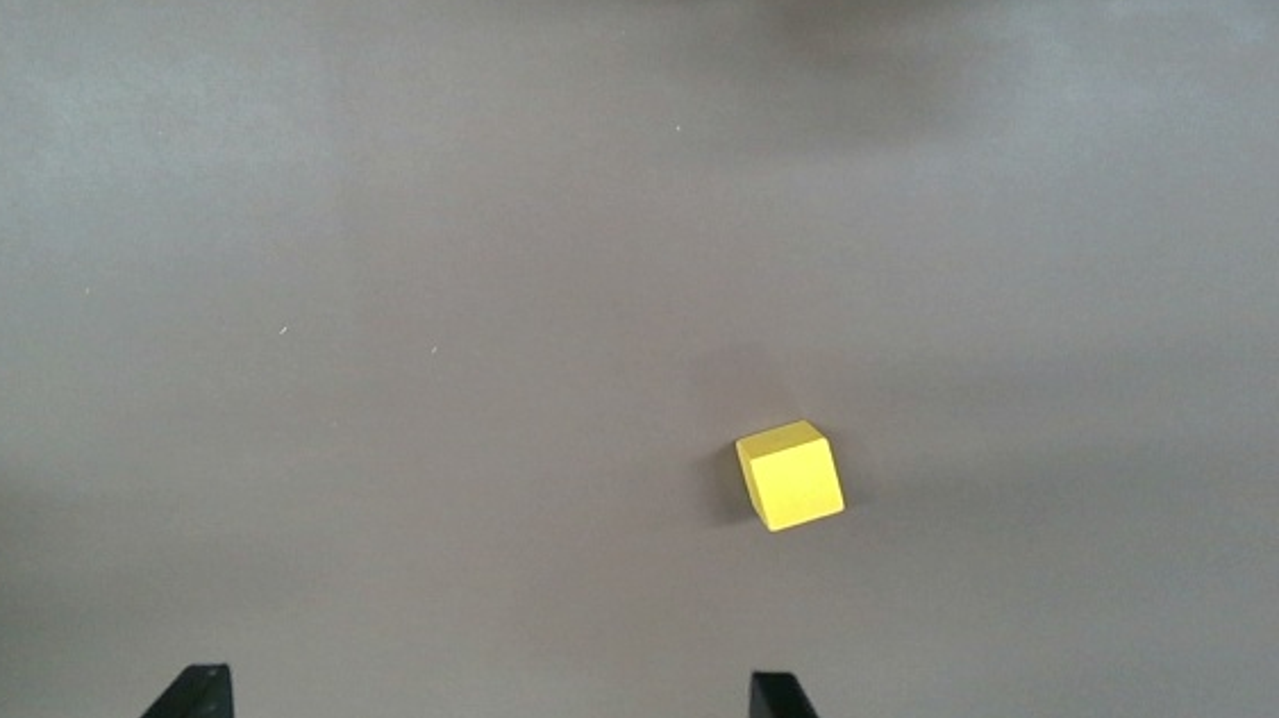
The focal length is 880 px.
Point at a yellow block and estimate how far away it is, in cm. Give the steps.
Position in the image: (787, 462)
Endpoints: (776, 427), (804, 521)
Apparent size = √((804 - 776)² + (521 - 427)²) = 98 px
Real size ≈ 6.3 cm
Distance = focal length · real size / apparent size = 880 · 6.3 / 98 = 56.6 cm
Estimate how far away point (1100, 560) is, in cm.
60.6
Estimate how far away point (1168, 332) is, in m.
0.575
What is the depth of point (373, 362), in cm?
58.3
